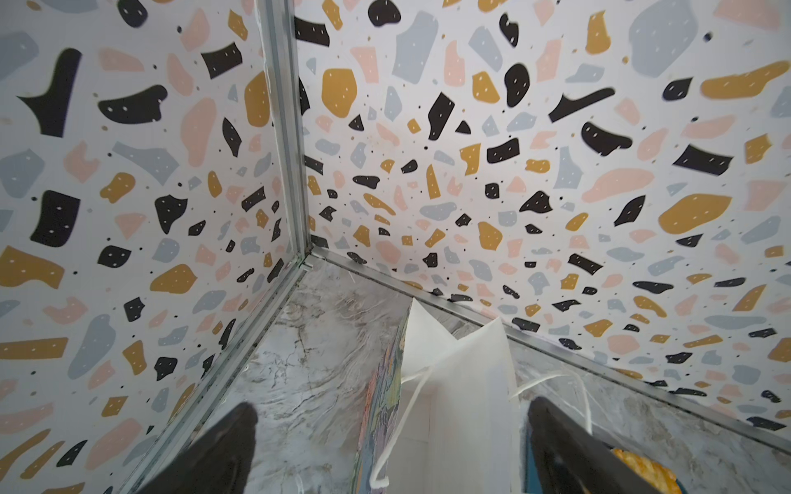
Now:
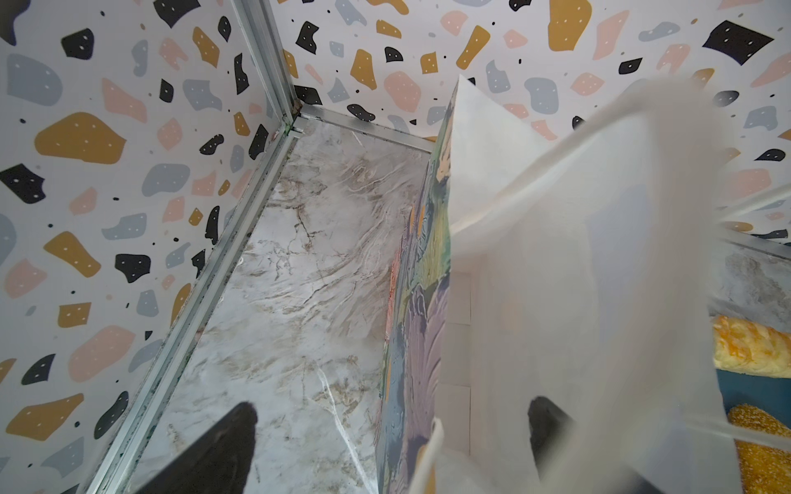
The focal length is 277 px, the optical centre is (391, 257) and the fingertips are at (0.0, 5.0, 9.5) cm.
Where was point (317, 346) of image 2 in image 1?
[298, 452]
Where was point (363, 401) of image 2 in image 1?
out of view
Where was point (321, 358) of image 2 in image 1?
[300, 464]
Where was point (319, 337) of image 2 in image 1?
[301, 443]
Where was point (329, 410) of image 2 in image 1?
out of view
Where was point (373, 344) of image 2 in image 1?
[346, 454]
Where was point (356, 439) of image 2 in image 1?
out of view
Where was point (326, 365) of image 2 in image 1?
[303, 471]
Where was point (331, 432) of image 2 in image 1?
out of view
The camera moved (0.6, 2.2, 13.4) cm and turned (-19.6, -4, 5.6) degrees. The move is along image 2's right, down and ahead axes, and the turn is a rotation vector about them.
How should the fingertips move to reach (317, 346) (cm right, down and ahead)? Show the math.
Match in image 1: (298, 452)
Lens distortion: small, but non-square pixels can throw off triangulation
Estimated depth ≈ 34.1 cm
Right of the camera ≈ -9.1 cm
Down from the camera ≈ 10.2 cm
Offset = (right, down, depth) - fingertips = (-9.1, 10.2, 34.1) - (0.0, 5.0, 9.5) = (-9.1, 5.2, 24.6) cm
Between the fingers? no
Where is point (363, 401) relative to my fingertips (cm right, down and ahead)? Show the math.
Match in image 1: out of view, so can't triangulate
Estimated depth ≈ 32.3 cm
Right of the camera ≈ -3.2 cm
Down from the camera ≈ 15.7 cm
Offset = (right, down, depth) - fingertips = (-3.2, 15.7, 32.3) - (0.0, 5.0, 9.5) = (-3.2, 10.7, 22.8) cm
Between the fingers? no
